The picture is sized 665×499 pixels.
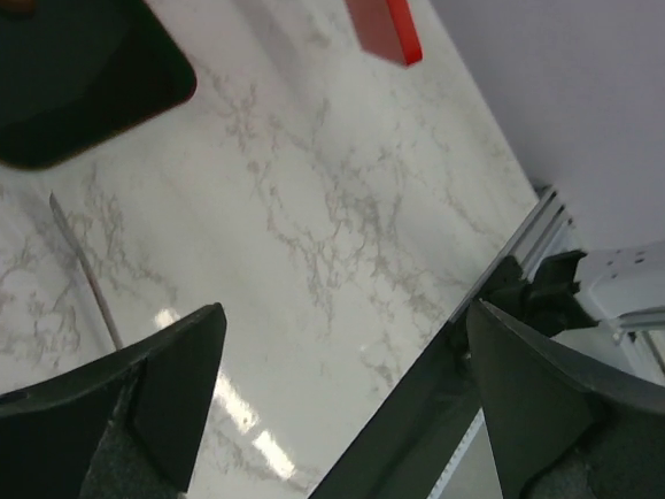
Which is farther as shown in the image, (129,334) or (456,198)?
(456,198)

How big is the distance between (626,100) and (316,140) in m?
0.47

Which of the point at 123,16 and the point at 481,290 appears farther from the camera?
the point at 481,290

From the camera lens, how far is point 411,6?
659 mm

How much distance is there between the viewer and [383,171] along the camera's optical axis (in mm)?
555

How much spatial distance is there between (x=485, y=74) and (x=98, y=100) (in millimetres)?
599

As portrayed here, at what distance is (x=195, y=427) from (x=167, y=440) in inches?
0.74

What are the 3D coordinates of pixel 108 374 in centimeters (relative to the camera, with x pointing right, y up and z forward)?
(-4.3, -2.4, 8.7)

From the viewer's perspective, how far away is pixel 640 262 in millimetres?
421

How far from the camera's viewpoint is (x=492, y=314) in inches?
4.87

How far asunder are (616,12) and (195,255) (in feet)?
2.04

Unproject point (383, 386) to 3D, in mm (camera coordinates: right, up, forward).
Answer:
(55, -150, 488)

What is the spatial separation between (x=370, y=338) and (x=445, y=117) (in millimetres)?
350

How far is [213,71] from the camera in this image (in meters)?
0.45

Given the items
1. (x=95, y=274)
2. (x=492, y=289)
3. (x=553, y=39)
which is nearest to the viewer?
(x=95, y=274)

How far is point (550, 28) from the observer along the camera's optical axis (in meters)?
0.64

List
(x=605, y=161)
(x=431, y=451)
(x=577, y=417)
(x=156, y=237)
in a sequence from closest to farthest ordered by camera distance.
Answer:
(x=577, y=417) → (x=156, y=237) → (x=431, y=451) → (x=605, y=161)

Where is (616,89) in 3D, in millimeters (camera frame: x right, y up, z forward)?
(410, 232, 633)

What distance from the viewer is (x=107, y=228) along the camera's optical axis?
0.37 m

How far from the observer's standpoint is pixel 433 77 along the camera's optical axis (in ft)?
2.14

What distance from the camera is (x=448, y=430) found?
20.53 inches

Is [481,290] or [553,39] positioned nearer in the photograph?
[481,290]

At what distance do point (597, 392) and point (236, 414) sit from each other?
36.5 cm
